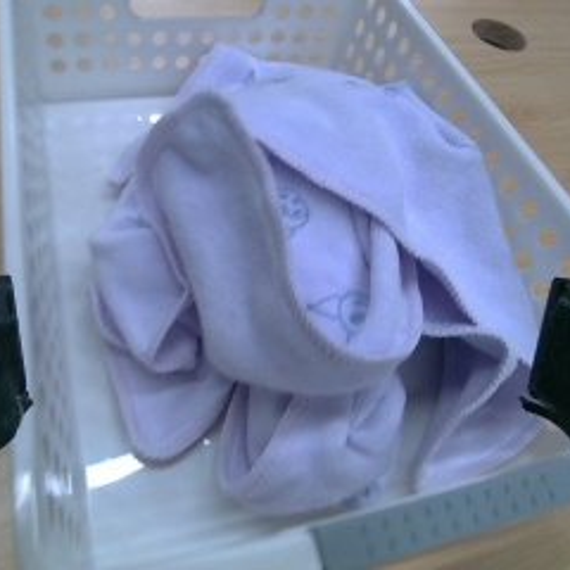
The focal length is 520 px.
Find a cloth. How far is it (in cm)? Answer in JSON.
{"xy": [281, 241], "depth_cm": 17.0}
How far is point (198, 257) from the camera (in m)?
0.193
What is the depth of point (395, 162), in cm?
22.1
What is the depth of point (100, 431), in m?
0.207
